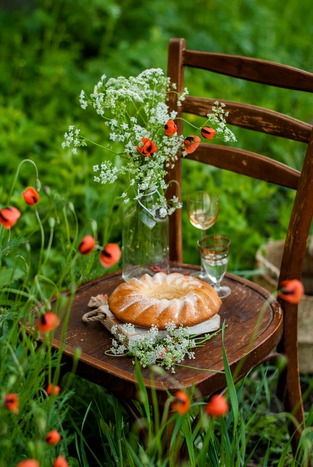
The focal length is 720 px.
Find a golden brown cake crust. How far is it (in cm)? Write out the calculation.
Position in the image: (164, 300)
Opposite edges: (108, 301), (220, 300)
Apparent span = √((220 - 108)² + (301 - 300)²) = 112 px
Real span ≈ 18.5 cm
Depth = focal length · real span / apparent span = 720 · 18.5 / 112 = 118.9 cm
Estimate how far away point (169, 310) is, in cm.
115.9
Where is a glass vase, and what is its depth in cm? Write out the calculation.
Position in the image: (144, 239)
Opposite edges: (139, 278), (146, 193)
Apparent span = √((146 - 139)² + (278 - 193)²) = 85 px
Real span ≈ 15.7 cm
Depth = focal length · real span / apparent span = 720 · 15.7 / 85 = 133.0 cm
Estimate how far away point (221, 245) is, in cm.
132.6
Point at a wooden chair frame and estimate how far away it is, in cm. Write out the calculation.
Position in the image: (254, 170)
Opposite edges: (226, 55), (296, 445)
Apparent span = √((296 - 226)² + (445 - 55)²) = 396 px
Real span ≈ 73.9 cm
Depth = focal length · real span / apparent span = 720 · 73.9 / 396 = 134.4 cm
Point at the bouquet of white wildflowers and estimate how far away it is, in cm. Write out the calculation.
Position in the image: (142, 133)
Opposite edges: (96, 85), (180, 207)
Apparent span = √((180 - 96)² + (207 - 85)²) = 148 px
Real span ≈ 25.6 cm
Depth = focal length · real span / apparent span = 720 · 25.6 / 148 = 124.5 cm
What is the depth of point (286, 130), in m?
1.314
